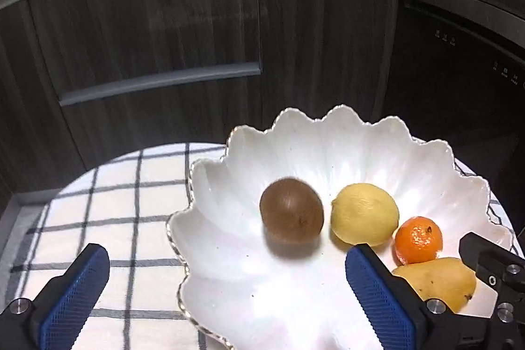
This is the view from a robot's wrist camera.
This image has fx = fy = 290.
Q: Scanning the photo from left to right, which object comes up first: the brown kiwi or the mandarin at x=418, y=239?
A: The brown kiwi.
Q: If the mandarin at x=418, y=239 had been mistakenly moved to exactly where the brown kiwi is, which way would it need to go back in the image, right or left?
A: Right.
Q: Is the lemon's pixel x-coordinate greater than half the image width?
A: Yes.
